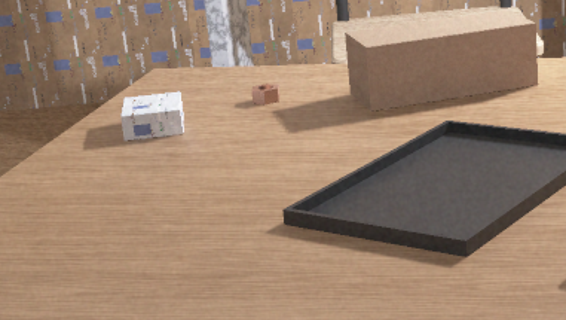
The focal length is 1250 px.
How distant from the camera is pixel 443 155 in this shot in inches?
49.88

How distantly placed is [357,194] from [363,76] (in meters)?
0.31

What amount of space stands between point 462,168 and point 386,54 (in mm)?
262

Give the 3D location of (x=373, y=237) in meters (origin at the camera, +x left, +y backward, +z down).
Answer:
(-0.078, -1.075, 0.067)

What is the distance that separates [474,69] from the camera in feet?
4.82

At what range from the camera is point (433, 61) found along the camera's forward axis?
145.5 cm

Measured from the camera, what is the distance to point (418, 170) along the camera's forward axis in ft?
4.04

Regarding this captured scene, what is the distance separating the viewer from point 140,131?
1.44 m

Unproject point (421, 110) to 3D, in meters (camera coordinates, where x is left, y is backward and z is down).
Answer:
(-0.160, -1.440, -0.057)

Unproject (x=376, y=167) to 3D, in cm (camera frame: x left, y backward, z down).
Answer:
(-9.3, -123.5, 0.7)

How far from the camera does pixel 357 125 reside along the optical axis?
140.9cm

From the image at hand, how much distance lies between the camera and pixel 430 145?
4.279ft

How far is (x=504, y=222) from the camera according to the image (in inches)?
41.91

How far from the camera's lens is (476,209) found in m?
1.11
